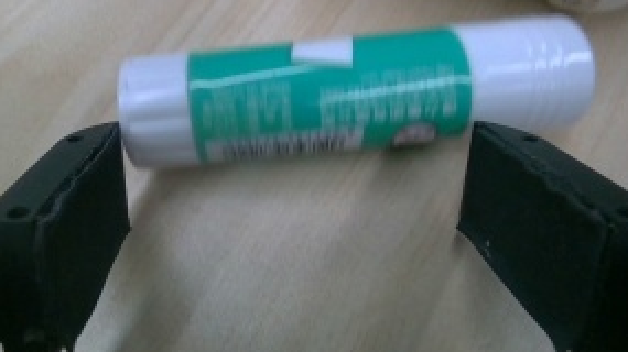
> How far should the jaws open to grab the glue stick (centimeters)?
2.5 cm
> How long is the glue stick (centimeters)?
9.3 cm
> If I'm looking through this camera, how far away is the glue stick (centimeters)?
10.3 cm
